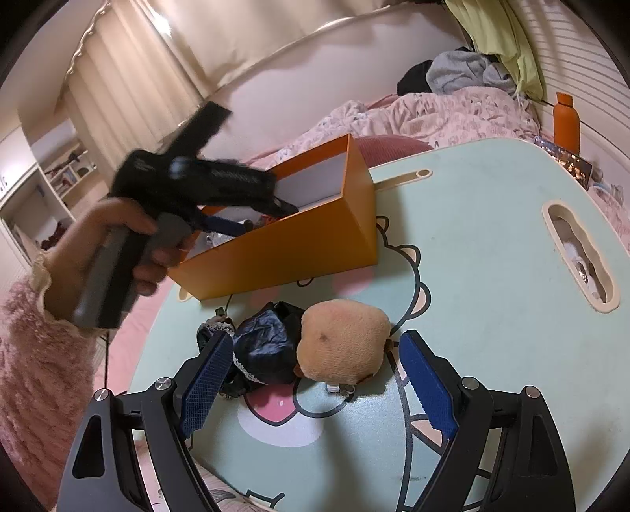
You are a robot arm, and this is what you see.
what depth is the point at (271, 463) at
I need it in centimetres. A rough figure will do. 12 cm or so.
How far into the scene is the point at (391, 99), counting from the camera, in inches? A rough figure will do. I'd say 39 in.
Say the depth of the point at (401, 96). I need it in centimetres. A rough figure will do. Maybe 89 cm.
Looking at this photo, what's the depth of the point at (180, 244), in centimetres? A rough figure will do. 18 cm from the camera.
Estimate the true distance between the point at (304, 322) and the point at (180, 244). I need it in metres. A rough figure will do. The distance is about 0.12 m.
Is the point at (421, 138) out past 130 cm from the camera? no
